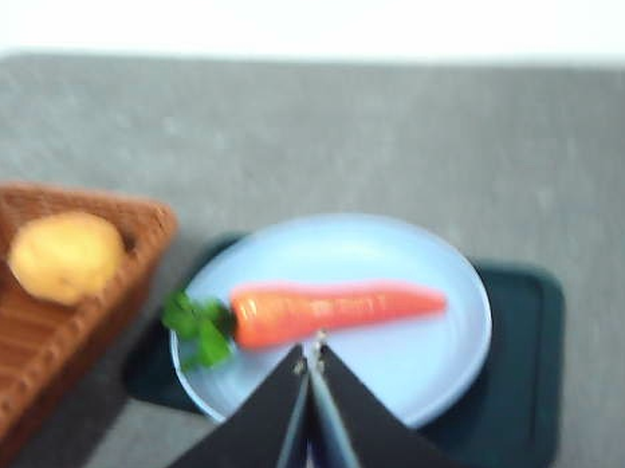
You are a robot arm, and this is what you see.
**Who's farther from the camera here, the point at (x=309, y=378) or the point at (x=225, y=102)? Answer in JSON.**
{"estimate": "point at (x=225, y=102)"}

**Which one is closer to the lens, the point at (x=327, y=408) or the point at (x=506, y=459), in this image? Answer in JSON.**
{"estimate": "point at (x=327, y=408)"}

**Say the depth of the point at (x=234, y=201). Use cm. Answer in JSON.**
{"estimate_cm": 54.9}

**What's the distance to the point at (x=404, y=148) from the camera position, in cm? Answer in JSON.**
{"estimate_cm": 58.6}

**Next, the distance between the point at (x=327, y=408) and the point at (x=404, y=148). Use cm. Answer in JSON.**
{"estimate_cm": 50.6}

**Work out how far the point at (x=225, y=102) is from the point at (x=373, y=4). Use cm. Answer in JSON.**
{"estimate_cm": 21.2}

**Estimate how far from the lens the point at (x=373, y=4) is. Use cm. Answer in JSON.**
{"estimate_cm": 73.0}

